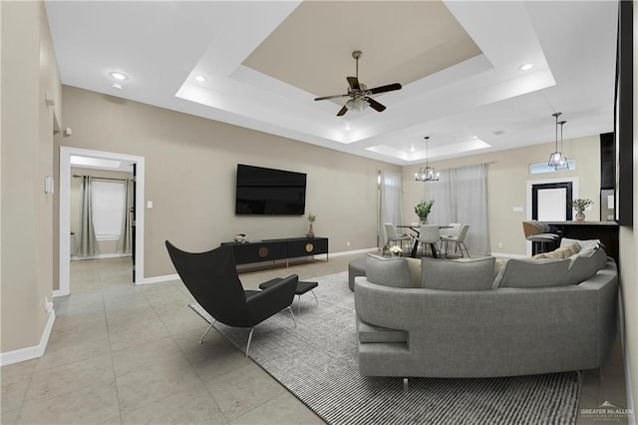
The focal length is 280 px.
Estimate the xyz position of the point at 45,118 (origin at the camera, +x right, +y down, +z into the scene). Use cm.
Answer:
(-247, -85, 249)

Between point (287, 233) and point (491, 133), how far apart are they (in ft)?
16.2

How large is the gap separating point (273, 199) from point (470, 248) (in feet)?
18.5

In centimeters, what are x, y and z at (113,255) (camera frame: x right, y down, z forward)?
(-553, 116, 741)

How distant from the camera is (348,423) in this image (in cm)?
144

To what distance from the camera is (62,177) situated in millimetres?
3752

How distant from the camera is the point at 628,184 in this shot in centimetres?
159

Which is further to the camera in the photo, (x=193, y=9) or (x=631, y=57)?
(x=193, y=9)

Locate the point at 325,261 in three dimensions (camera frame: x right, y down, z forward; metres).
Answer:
(0.15, 1.15, 6.45)

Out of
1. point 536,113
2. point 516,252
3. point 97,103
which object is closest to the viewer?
point 97,103

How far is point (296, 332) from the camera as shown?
2.54 m

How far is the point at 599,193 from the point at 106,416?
839 cm

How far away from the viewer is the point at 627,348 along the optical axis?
1.72m

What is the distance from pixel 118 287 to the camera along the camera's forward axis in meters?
4.14

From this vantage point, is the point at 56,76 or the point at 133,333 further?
the point at 56,76

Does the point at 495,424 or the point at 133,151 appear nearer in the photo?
the point at 495,424

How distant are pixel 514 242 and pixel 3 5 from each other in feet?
29.8

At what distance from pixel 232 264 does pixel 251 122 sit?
3.87 metres

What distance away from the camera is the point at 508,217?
710cm

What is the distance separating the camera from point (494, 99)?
4.16 m

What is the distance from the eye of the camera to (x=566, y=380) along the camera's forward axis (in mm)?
1778

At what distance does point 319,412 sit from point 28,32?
3.48 metres

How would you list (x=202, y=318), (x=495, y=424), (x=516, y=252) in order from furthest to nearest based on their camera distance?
(x=516, y=252) → (x=202, y=318) → (x=495, y=424)
